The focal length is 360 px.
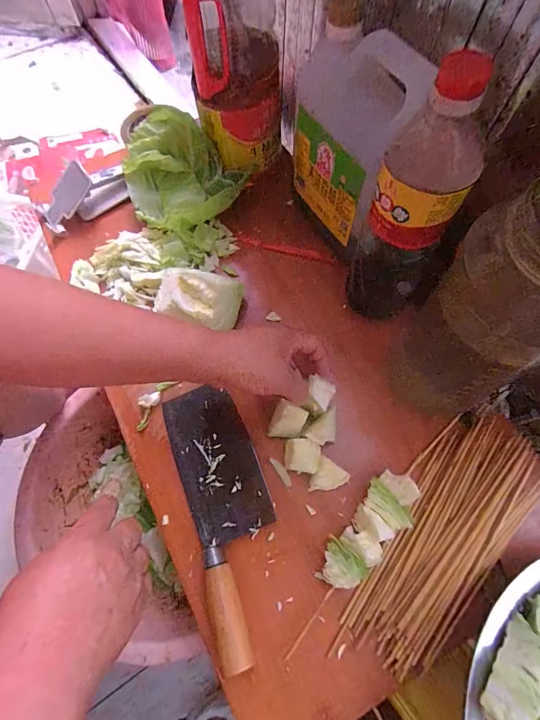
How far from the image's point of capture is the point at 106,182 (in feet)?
1.766

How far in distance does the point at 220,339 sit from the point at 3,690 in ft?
0.819

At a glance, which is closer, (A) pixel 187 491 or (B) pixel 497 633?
(B) pixel 497 633

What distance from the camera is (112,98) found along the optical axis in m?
1.127

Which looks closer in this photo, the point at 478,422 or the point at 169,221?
the point at 478,422

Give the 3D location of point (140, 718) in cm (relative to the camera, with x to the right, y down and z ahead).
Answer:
(-19.1, 52.7, 53.5)

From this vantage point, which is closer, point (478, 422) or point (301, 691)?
point (301, 691)

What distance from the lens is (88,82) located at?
1.114 metres

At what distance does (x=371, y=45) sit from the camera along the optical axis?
1.067 ft

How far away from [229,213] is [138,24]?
122.6 cm

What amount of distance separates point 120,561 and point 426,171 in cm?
36.9

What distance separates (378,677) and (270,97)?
2.022ft

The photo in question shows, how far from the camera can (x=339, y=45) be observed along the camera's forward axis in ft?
1.135

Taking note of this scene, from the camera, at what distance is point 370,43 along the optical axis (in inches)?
12.79

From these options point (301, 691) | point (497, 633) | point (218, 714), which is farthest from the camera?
point (218, 714)

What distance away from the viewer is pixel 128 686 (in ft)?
1.796

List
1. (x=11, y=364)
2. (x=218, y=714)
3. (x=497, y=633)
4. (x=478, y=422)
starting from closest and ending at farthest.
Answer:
(x=11, y=364) < (x=497, y=633) < (x=478, y=422) < (x=218, y=714)

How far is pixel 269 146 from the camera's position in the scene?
19.30 inches

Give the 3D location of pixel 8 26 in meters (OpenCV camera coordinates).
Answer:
(-0.800, -1.019, 1.114)

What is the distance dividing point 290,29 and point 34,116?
3.537 ft

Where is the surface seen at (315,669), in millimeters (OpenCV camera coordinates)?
(42, 285, 335)

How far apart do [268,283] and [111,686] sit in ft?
2.095

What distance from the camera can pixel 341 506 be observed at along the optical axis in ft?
1.265
